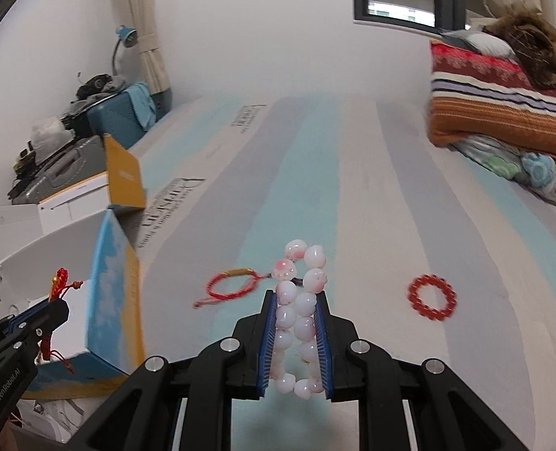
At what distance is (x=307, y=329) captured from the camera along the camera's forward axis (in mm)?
107

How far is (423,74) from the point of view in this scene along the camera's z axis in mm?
857

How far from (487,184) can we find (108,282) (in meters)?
0.888

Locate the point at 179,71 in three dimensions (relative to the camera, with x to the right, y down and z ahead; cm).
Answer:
(-54.6, -82.9, 106.3)

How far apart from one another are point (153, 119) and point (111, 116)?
287mm

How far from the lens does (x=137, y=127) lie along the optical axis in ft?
3.275

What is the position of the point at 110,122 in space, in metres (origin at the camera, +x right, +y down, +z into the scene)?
(-0.740, -0.456, 0.825)

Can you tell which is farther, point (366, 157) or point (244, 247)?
point (366, 157)

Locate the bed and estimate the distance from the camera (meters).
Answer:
[371,217], 0.435 meters

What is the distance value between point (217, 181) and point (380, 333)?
1.611ft

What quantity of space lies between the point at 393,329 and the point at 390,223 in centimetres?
21.6

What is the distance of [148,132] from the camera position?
96.9 centimetres

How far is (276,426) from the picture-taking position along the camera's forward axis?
0.193 meters

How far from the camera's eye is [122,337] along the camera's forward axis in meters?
0.225

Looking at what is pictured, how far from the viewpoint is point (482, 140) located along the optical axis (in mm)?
573

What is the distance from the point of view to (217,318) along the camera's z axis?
0.978 ft

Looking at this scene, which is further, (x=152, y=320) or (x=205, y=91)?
(x=205, y=91)

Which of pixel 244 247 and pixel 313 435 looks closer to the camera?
pixel 313 435
